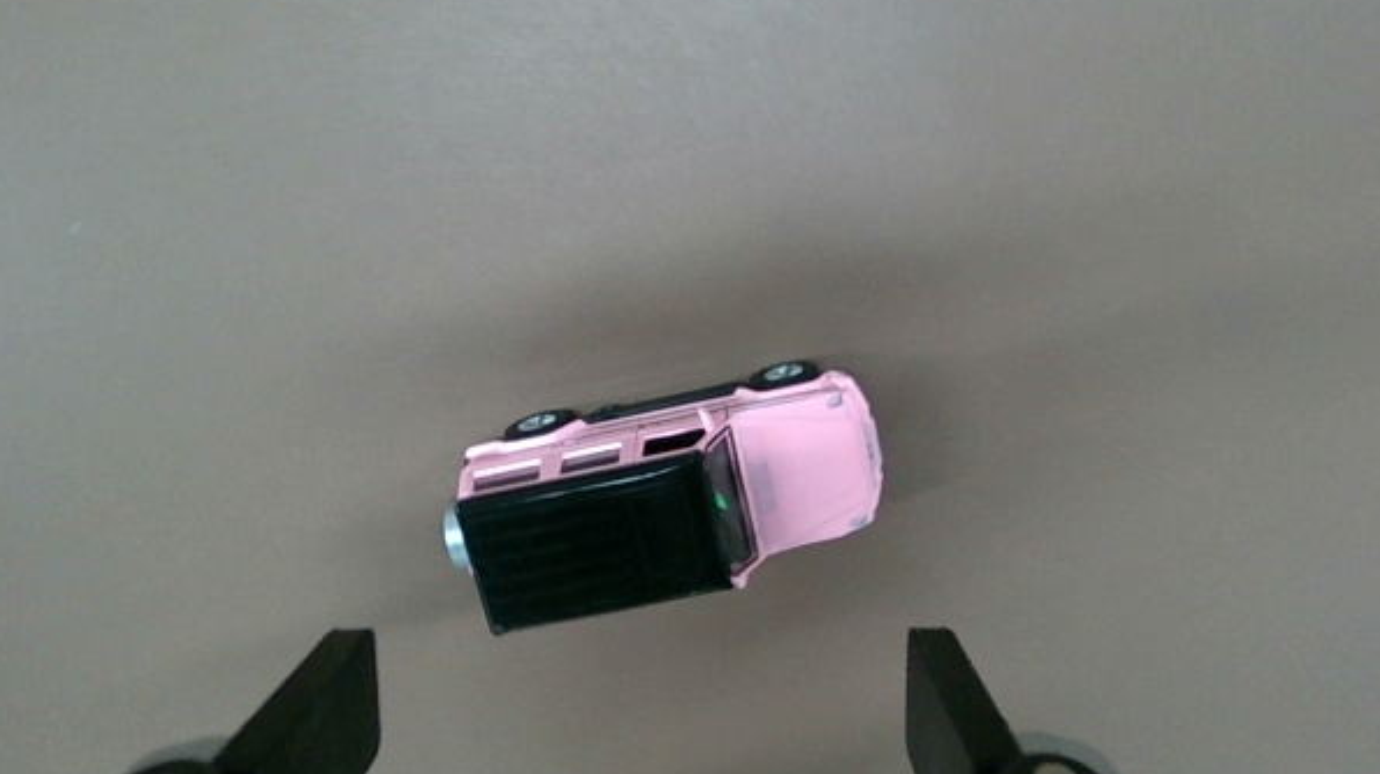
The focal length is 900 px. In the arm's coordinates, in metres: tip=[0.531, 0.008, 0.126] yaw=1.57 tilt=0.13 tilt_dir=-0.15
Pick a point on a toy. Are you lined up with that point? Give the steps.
Toy: pixel (671, 508)
Spot straight below the gripper: (667, 484)
Gap right in the image ~ 0.001 m
Gap up in the image ~ -0.007 m
Image right, in the arm's axes = (cos(yaw), sin(yaw)) = (cos(1.57), sin(1.57)) = (0.001, 1.000)
Image up, in the arm's axes = (-sin(yaw), cos(yaw)) = (-1.000, 0.001)
Move = gap right * image right + gap up * image up = 0.001 * (0.001, 1.000) + (-0.007) * (-1.000, 0.001) = (0.007, 0.001) m
New position = tip + move = (0.531, 0.008) + (0.007, 0.001) = (0.538, 0.009) m
Distance to move = sqrt(0.007**2 + 0.001**2) = 0.007 m
Lined up (within 0.02 m)? 0.007 < 0.02, so yes
